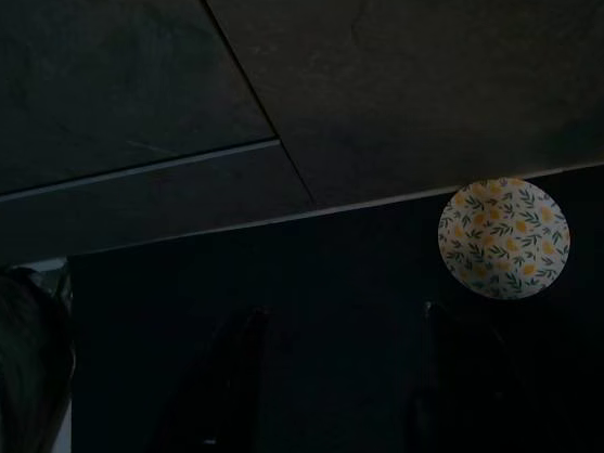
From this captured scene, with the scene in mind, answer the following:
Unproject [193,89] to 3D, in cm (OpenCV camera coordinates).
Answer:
(-7.4, -9.5, 30.7)

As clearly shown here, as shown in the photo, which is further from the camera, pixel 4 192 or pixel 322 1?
pixel 4 192

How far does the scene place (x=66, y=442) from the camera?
754 mm

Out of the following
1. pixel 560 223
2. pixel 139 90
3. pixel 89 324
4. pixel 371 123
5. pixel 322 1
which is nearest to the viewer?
pixel 322 1

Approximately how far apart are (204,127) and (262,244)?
0.391m

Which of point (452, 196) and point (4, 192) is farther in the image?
point (452, 196)

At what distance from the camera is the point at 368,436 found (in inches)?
25.52

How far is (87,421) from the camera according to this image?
75.8 cm

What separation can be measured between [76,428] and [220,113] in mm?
687

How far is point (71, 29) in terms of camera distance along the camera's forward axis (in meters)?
0.241

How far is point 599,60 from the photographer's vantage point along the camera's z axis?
12.89 inches

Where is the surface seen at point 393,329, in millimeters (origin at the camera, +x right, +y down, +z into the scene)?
(142, 159, 669)

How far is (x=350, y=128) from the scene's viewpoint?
1.290 feet

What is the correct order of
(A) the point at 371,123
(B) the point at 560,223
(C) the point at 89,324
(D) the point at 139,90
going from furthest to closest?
(C) the point at 89,324 > (B) the point at 560,223 > (A) the point at 371,123 > (D) the point at 139,90

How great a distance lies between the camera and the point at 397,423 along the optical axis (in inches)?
25.32

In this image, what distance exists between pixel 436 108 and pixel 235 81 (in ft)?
0.579

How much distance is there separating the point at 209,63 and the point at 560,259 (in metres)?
0.585

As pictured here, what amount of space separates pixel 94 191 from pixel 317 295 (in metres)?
0.369

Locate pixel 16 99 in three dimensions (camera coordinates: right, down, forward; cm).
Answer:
(-18.6, -8.3, 29.6)

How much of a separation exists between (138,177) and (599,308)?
25.15 inches

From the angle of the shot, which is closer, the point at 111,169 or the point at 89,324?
the point at 111,169

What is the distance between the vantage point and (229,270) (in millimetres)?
742

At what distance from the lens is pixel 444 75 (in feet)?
1.062
